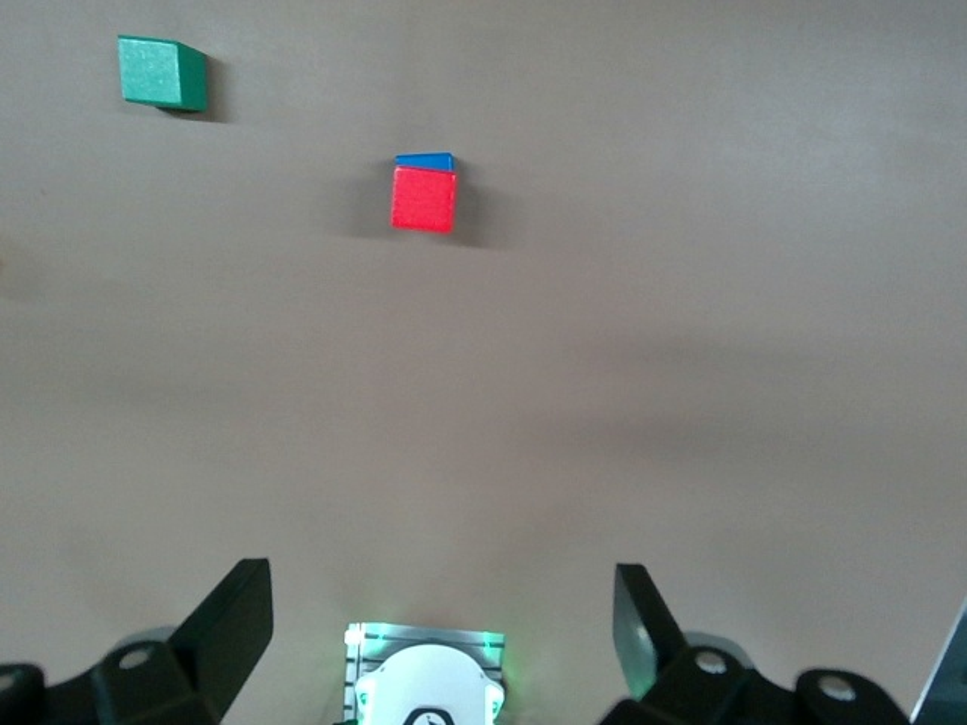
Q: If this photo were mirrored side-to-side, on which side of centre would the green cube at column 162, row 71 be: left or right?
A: right
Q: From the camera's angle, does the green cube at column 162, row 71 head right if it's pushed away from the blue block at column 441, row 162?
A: no
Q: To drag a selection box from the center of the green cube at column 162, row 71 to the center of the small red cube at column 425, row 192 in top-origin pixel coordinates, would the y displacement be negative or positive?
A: positive
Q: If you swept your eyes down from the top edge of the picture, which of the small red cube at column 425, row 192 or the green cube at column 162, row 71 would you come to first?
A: the green cube
